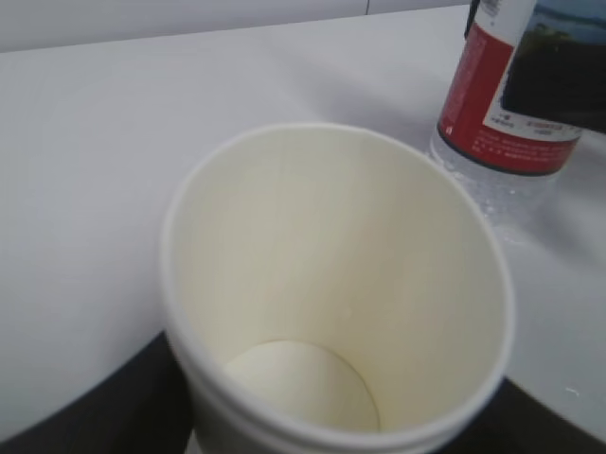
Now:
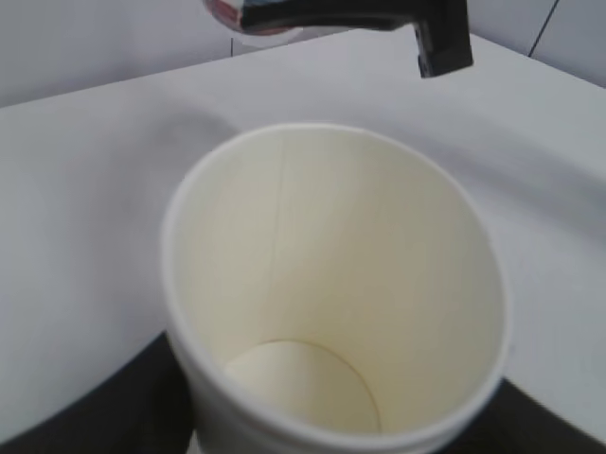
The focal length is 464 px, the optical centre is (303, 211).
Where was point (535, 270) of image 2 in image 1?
out of view
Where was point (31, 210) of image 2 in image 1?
[181, 117]
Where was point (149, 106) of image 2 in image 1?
[287, 49]
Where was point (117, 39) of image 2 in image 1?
out of view
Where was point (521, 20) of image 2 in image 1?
out of view
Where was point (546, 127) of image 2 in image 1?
out of view
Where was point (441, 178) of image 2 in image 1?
moved
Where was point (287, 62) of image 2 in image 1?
[422, 26]
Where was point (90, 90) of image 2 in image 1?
[234, 33]
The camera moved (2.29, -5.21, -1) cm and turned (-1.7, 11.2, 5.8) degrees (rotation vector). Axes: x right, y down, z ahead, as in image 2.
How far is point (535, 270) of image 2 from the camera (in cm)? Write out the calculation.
Match in image 1: out of view, so can't triangulate
Depth ≈ 29.8 cm
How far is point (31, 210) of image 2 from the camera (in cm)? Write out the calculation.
Match in image 1: (181, 117)
Lens distortion: small
Without the rotation = (181, 117) rotated by (1.7, -11.2, -5.8) degrees = (66, 113)
Shift in y = 113 − 210 = -97 px
Pixels from centre = 113 − 211 = -98 px
Depth = (focal length × move down − pixels from centre × move ahead) / shift = (464 × (-5.21) − (-98) × (-1)) / (-97) = (-2417.44 − 98) / (-97) = -2515.44 / (-97) = 25.9 cm
